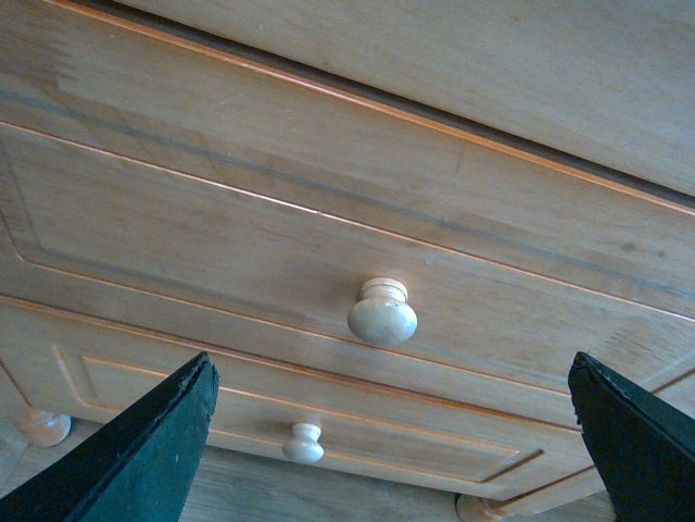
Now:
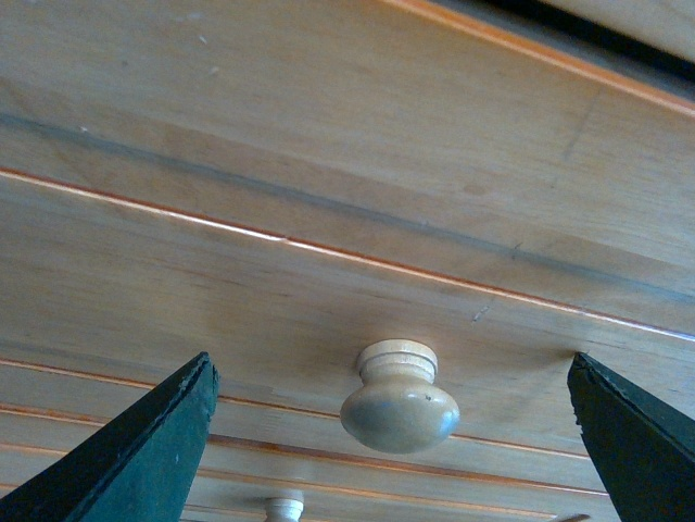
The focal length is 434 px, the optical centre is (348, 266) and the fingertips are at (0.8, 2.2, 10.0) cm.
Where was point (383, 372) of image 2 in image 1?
[372, 294]
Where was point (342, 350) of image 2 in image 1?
[350, 285]
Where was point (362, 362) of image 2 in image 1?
[361, 292]
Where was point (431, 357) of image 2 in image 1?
[403, 289]
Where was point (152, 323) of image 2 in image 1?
[239, 263]
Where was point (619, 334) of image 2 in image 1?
[513, 276]
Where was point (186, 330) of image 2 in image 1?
[258, 268]
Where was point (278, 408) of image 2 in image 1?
[308, 332]
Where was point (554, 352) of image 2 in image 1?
[478, 289]
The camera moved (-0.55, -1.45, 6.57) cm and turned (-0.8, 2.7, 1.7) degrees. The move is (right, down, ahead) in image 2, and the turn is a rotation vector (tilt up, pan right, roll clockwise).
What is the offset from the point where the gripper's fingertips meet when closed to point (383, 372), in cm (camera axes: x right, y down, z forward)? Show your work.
In image 1: (372, 294)
Lens distortion: small
With the camera's turn undone = (372, 294) rotated by (0.8, -2.7, -1.7) degrees = (352, 287)
Shift in y = 287 − 372 = -85 px
Pixels from centre = 287 − 266 = 21 px
Depth = (focal length × move down − pixels from centre × move ahead) / shift = (434 × (-1.45) − 21 × 6.57) / (-85) = (-629.3 − 137.97) / (-85) = -767.27 / (-85) = 9.0 cm
Right of the camera = (x − centre x) × depth / focal length = (383 − 348) × 9.0 / 434 = 0.7 cm
Down from the camera = (y − centre y) × depth / focal length = (372 − 266) × 9.0 / 434 = 2.2 cm
Offset = (right, down, depth) − fingertips = (0.7, 2.2, 9.0) − (0.8, 2.2, 10.0) = (-0.1, 0.0, -1.0) cm
Would the fingertips close on that exact spot? yes
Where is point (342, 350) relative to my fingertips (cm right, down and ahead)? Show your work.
In image 1: (350, 285)
Lens distortion: small
With the camera's turn undone = (350, 285) rotated by (0.8, -2.7, -1.7) degrees = (330, 279)
Shift in y = 279 − 350 = -71 px
Pixels from centre = 279 − 266 = 13 px
Depth = (focal length × move down − pixels from centre × move ahead) / shift = (434 × (-1.45) − 13 × 6.57) / (-71) = (-629.3 − 85.41) / (-71) = -714.71 / (-71) = 10.1 cm
Right of the camera = (x − centre x) × depth / focal length = (342 − 348) × 10.1 / 434 = -0.1 cm
Down from the camera = (y − centre y) × depth / focal length = (350 − 266) × 10.1 / 434 = 2.0 cm
Offset = (right, down, depth) − fingertips = (-0.1, 2.0, 10.1) − (0.8, 2.2, 10.0) = (-0.9, -0.2, 0.1) cm
Would the fingertips close on that exact spot? yes
